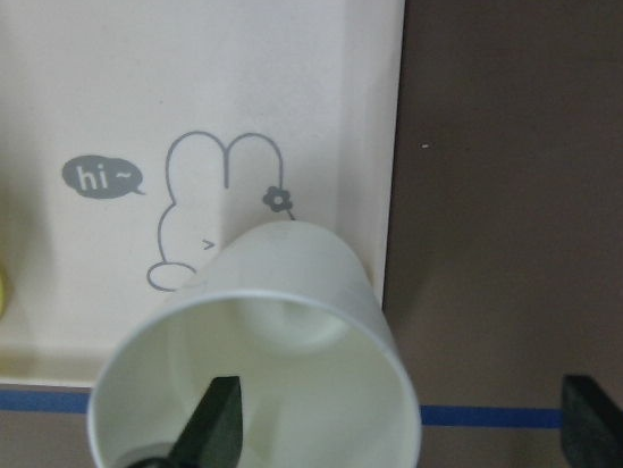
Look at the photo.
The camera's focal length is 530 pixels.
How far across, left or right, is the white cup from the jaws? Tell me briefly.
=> Best guess: 4.5 centimeters to the left.
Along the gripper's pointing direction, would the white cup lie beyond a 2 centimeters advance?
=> Yes
